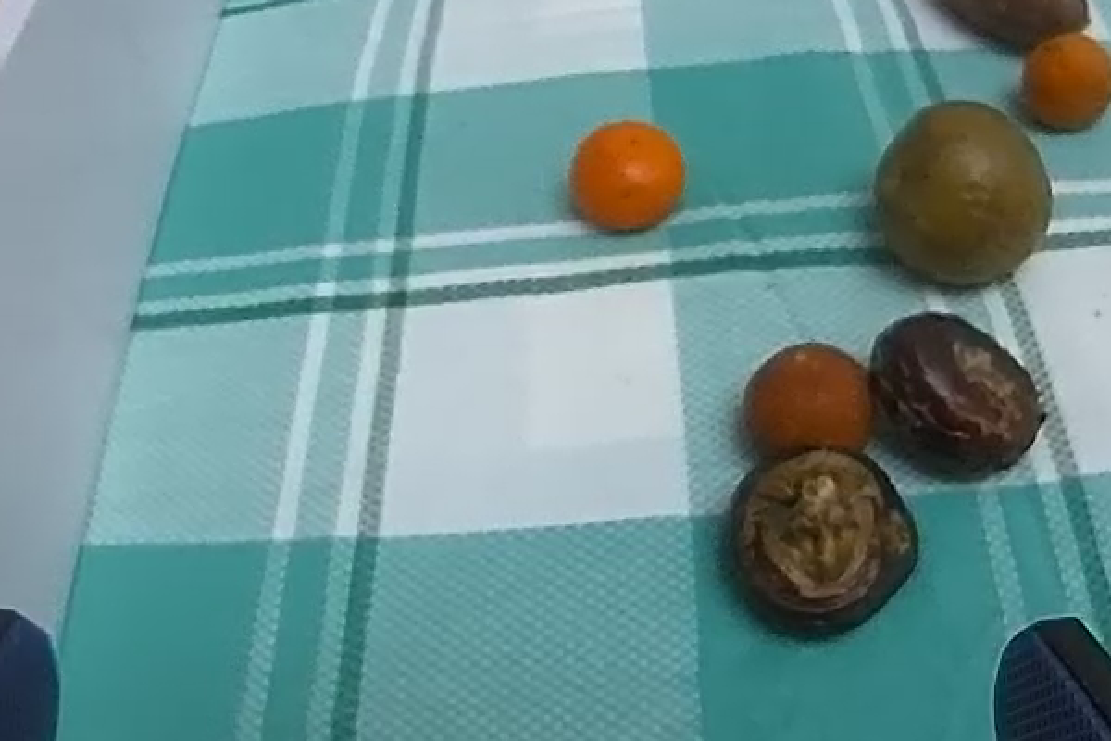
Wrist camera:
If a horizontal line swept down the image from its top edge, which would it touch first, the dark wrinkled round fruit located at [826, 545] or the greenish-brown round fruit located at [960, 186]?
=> the greenish-brown round fruit
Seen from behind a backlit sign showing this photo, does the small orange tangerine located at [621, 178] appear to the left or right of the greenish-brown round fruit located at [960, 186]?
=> right
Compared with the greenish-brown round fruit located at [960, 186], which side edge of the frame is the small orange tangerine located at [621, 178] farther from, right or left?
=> right
